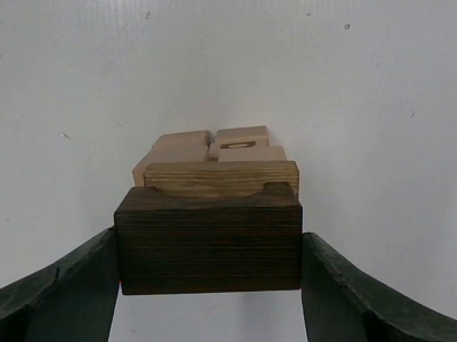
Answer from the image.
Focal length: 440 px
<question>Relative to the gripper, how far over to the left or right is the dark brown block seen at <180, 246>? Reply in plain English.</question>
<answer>0.009 m left.</answer>
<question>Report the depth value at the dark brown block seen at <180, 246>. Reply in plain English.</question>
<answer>I'd say 0.140 m.</answer>
